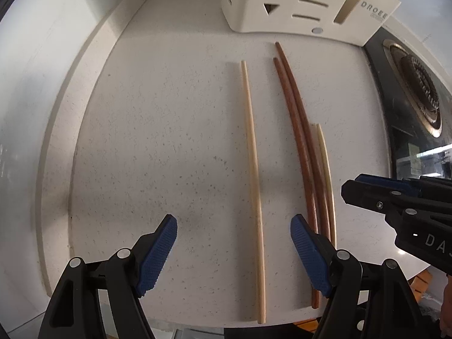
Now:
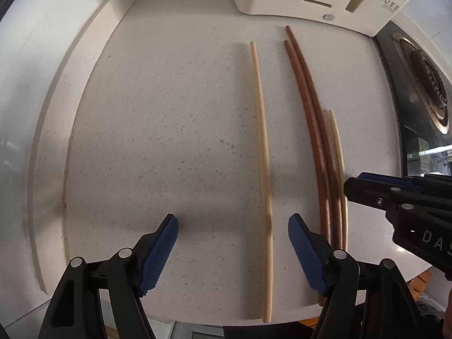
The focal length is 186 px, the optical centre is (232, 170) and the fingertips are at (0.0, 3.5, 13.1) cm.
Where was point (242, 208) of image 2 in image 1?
[235, 218]
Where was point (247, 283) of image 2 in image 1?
[240, 286]
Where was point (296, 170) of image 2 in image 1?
[284, 182]
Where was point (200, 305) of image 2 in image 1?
[198, 307]
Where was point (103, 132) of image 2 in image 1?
[106, 149]
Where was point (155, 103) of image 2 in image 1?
[154, 123]
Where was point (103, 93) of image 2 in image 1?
[104, 111]
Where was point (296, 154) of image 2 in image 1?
[284, 167]
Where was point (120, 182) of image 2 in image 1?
[123, 196]
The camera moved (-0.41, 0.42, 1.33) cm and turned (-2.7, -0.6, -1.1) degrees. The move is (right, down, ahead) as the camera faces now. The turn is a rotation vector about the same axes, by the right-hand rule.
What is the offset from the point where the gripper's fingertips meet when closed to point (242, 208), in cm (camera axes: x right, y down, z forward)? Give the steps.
Match in image 1: (235, 218)
Lens distortion: small
With the camera's turn undone = (235, 218) rotated by (2.7, 0.6, 1.1) degrees = (236, 209)
Parallax in x = 236 − 242 = -6 px, too small to triangulate
Depth by eye ≈ 12.9 cm
Right of the camera = (x − centre x) × depth / focal length = (242 − 232) × 12.9 / 186 = 0.7 cm
Down from the camera = (y − centre y) × depth / focal length = (208 − 170) × 12.9 / 186 = 2.6 cm
From the fingertips = (right, down, depth) − fingertips = (0.7, 2.6, 12.9) − (0.0, 3.5, 13.1) = (0.7, -0.9, -0.2) cm
Is that point where the fingertips would close? yes
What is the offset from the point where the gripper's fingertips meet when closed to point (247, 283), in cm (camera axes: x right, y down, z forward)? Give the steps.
Match in image 1: (240, 286)
Lens distortion: too large to triangulate
Depth by eye ≈ 12.2 cm
Right of the camera ≈ 1.1 cm
Down from the camera ≈ 8.6 cm
From the fingertips = (right, down, depth) − fingertips = (1.1, 8.6, 12.2) − (0.0, 3.5, 13.1) = (1.1, 5.1, -0.9) cm
Is that point where the fingertips would close? no
